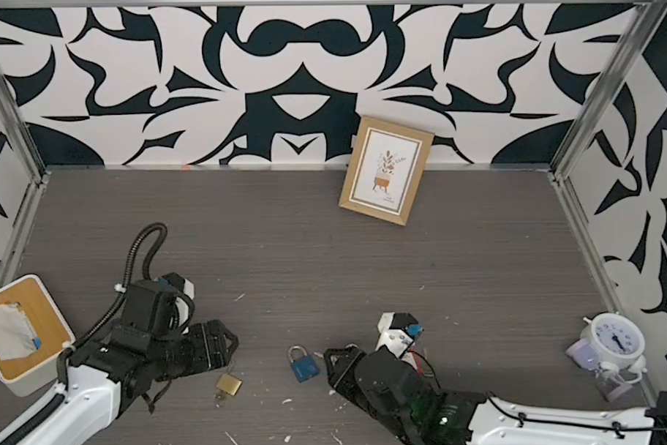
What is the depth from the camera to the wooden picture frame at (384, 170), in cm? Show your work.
Edges: (370, 214), (398, 125)
Physical size ~ 18.7 cm
Size in the image = sqrt((398 - 370)**2 + (214 - 125)**2) = 93 px
Focal length ~ 550 px
Depth = focal length * physical size / size in the image = 550 * 18.7 / 93 = 110.6 cm
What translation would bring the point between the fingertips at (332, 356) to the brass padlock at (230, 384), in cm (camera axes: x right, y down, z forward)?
-16.3, 6.1, 6.0
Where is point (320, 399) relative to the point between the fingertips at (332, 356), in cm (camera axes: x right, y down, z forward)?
-1.4, 8.1, 4.6
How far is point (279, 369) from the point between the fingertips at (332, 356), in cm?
11.5
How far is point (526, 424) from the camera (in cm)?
56.0
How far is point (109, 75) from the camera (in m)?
1.105
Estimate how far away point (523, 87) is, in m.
1.137
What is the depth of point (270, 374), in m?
0.926
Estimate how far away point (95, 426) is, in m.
0.572
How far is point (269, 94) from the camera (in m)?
1.134
